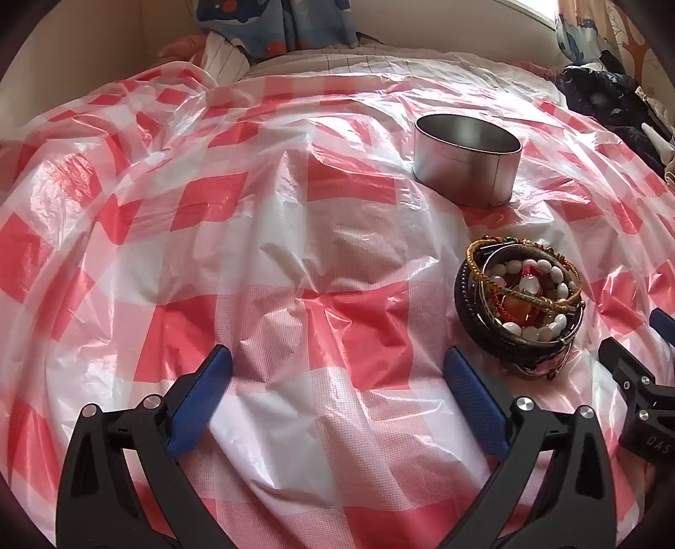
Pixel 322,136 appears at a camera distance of 197 millimetres.
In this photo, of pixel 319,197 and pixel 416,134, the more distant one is pixel 416,134.
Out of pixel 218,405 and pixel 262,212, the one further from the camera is pixel 262,212.
